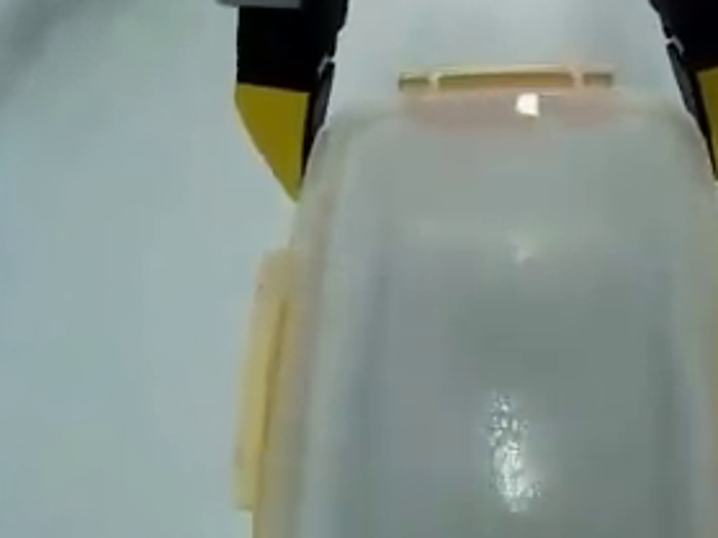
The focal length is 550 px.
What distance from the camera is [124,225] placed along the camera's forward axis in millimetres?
273

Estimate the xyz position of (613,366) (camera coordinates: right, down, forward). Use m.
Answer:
(0.072, 0.027, 0.140)

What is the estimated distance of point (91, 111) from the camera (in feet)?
1.146

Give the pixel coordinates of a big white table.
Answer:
(32,389)

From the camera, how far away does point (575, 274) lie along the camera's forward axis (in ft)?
0.507

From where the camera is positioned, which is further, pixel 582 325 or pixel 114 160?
pixel 114 160

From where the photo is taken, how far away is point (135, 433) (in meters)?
0.212

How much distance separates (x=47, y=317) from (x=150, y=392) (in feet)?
0.322

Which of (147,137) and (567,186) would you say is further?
(147,137)

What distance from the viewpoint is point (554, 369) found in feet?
0.479

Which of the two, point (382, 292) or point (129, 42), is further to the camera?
point (129, 42)

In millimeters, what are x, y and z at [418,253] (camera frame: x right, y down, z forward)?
(18, -5, 169)

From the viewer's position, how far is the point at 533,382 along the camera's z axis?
0.146 metres

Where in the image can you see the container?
(505, 420)

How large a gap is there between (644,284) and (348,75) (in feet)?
0.629

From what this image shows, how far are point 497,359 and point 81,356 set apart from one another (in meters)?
0.202

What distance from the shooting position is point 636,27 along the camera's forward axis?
24.9cm

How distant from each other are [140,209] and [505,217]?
0.648ft

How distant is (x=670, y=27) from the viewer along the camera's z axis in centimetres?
10.5
